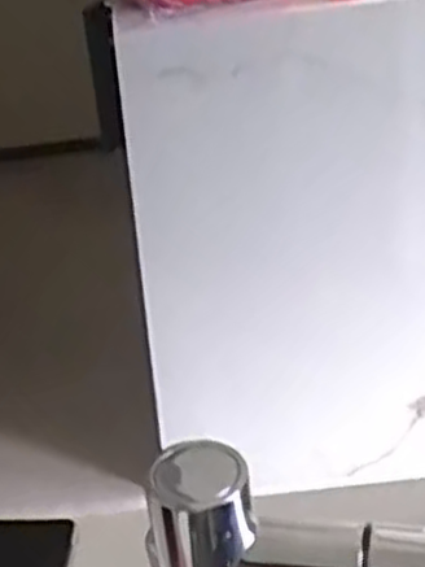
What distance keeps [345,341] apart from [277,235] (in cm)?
26.1

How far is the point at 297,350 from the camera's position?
1.840 m

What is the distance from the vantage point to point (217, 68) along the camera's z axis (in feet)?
5.028

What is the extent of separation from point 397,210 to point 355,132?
0.175m

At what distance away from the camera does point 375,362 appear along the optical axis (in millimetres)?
1869

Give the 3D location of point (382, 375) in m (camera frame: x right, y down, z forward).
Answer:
(0.323, 0.176, 1.879)

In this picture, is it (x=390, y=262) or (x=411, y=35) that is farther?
(x=390, y=262)

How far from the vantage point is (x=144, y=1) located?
1502 millimetres

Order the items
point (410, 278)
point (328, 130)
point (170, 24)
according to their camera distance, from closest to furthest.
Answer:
point (170, 24)
point (328, 130)
point (410, 278)

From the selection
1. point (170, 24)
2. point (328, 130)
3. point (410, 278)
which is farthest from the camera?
point (410, 278)

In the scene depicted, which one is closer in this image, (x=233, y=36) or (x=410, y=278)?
(x=233, y=36)

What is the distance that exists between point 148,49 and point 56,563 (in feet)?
3.141

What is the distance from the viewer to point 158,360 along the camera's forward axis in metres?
1.764

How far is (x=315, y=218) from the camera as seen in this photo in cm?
174.2

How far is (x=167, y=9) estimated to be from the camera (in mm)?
1486

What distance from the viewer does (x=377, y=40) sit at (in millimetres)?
1579

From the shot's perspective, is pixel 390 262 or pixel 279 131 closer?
pixel 279 131

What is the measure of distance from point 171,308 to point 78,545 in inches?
41.58

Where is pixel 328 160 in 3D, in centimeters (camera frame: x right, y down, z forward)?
(19.2, -20.3, 168.4)

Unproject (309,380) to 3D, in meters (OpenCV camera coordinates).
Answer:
(0.182, 0.185, 1.861)

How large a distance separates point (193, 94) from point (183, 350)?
0.474m

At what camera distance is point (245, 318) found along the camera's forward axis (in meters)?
1.796

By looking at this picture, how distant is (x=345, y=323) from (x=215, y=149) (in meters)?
0.441
